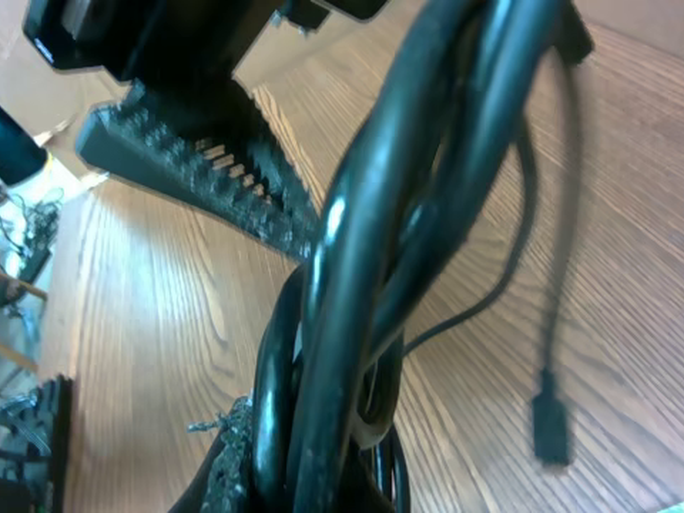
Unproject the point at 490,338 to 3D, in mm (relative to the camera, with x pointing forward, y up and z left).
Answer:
(389, -67, -120)

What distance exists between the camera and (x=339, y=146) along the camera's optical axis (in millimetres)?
613

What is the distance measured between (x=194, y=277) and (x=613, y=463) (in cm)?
44.5

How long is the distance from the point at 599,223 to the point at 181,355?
42.4 centimetres

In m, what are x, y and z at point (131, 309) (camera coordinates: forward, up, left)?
(0.561, -0.067, 0.265)

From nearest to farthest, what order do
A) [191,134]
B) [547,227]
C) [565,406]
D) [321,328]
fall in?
[321,328], [191,134], [565,406], [547,227]

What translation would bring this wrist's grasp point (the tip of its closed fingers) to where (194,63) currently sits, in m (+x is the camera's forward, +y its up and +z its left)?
(0.057, 0.100, 0.041)

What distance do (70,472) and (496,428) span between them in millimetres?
413

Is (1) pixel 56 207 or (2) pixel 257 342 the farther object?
(1) pixel 56 207

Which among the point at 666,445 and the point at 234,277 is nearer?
the point at 666,445

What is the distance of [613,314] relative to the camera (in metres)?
0.37

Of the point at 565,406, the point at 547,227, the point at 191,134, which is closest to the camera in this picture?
the point at 191,134

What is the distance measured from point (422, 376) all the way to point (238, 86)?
29.3 centimetres

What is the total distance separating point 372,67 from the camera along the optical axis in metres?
0.70

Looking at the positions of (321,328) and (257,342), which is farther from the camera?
(257,342)

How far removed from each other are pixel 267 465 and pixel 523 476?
0.32 metres

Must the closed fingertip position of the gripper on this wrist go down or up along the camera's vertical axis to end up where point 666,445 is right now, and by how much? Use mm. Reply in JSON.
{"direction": "down", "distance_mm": 85}

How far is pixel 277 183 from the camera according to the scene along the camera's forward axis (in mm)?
155

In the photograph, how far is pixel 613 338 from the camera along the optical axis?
358 millimetres

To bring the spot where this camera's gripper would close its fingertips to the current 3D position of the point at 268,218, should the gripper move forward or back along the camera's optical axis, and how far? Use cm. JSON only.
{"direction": "forward", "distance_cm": 4.6}

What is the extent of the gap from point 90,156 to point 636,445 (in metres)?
0.36

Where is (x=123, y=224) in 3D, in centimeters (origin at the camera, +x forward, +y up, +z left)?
(68.7, 5.0, 33.9)

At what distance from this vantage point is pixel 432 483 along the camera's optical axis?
339mm

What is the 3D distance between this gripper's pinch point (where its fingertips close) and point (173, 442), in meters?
0.39

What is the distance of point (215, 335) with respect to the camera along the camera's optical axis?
1.606ft

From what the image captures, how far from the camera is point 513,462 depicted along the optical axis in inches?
13.03

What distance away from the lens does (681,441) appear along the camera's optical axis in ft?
1.02
